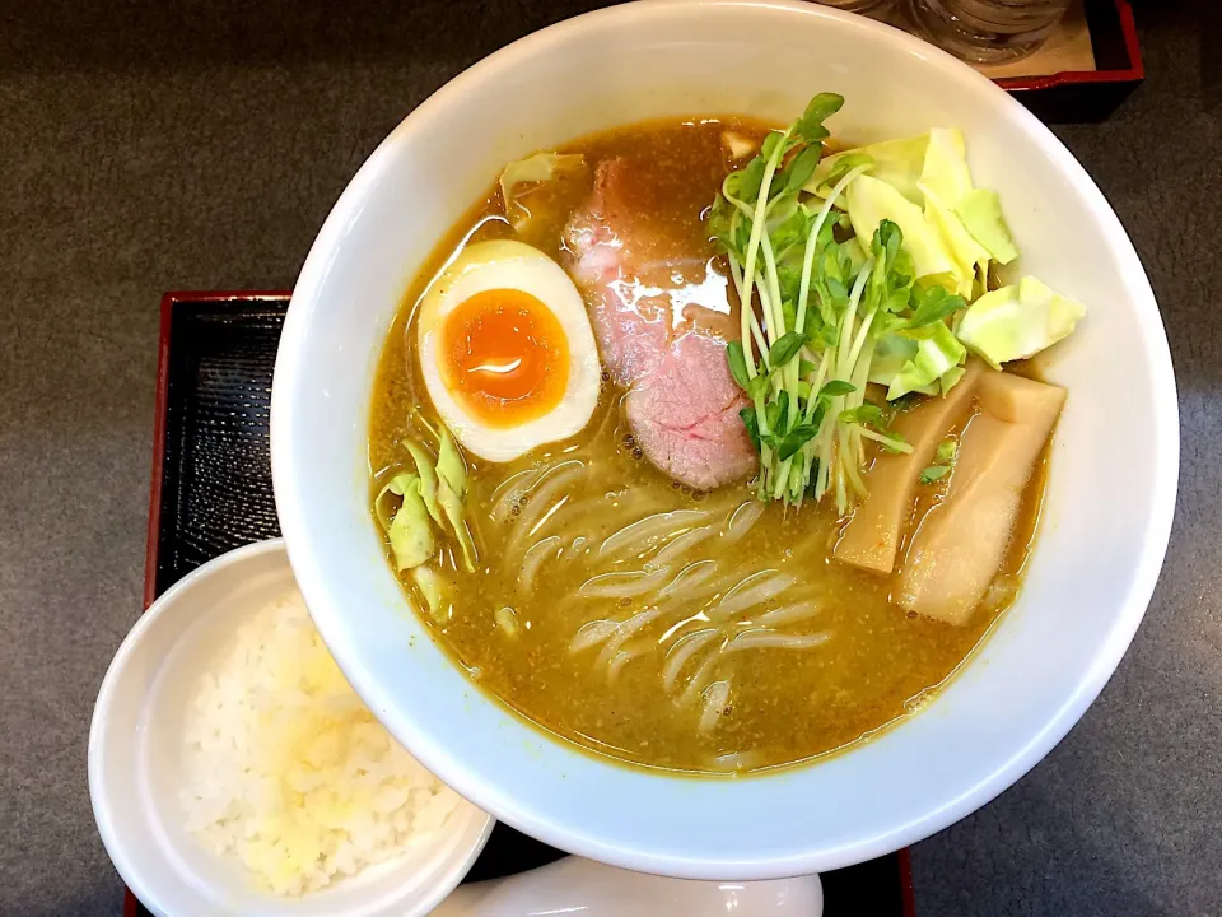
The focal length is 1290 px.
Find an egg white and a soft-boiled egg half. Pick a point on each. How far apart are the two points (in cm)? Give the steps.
Egg white: at (556, 301), depth: about 33.6 cm
Soft-boiled egg half: at (508, 349), depth: about 33.7 cm
Offset in the image plane: about 1.8 cm
Depth offset = 33.7 - 33.6 = 0.1 cm
Distance = sqrt(offset in the image plane^2 + depth offset^2) = sqrt(1.8^2 + 0.1^2) = 1.8 cm
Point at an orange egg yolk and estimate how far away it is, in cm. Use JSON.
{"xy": [504, 357], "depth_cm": 33.6}
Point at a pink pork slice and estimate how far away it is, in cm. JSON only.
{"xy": [662, 333], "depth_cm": 33.7}
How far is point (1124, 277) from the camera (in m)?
0.293
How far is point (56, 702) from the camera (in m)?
0.388
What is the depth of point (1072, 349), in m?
0.312
